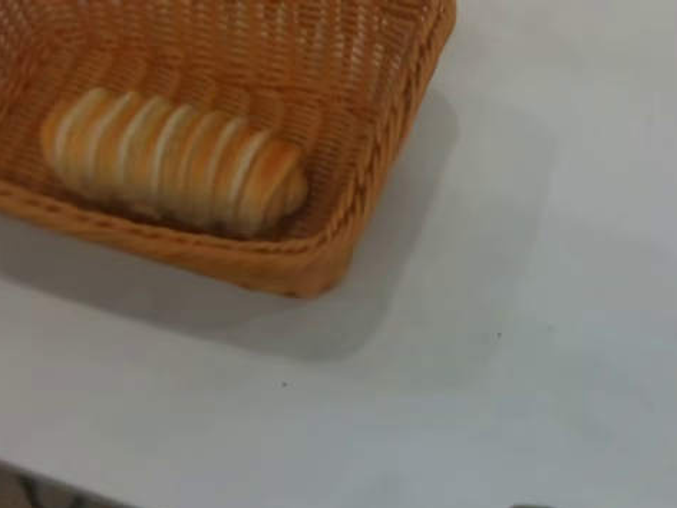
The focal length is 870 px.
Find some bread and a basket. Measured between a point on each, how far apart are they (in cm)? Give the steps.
Bread: at (164, 158), depth: about 45.0 cm
Basket: at (327, 72), depth: about 51.0 cm
Gap in the image plane: about 10.2 cm
Depth gap = 51.0 - 45.0 = 6.0 cm
Total distance = sqrt(gap in the image plane^2 + depth gap^2) = sqrt(10.2^2 + 6.0^2) = 11.8 cm
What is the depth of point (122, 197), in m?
0.471
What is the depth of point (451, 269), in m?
0.483
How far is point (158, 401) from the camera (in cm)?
45.1
